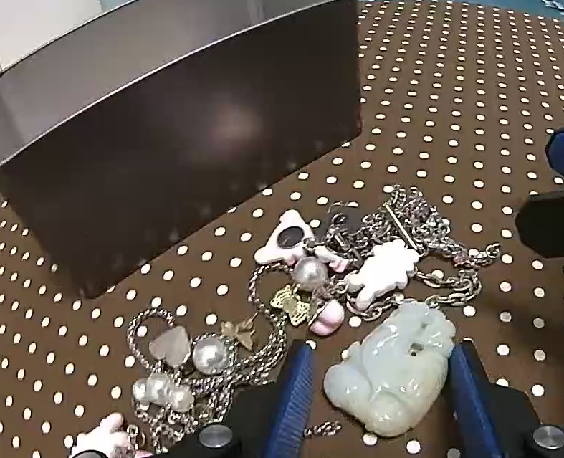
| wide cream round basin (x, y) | Not in this picture. |
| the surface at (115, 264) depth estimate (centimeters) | 16 |
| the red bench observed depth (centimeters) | Not visible. |
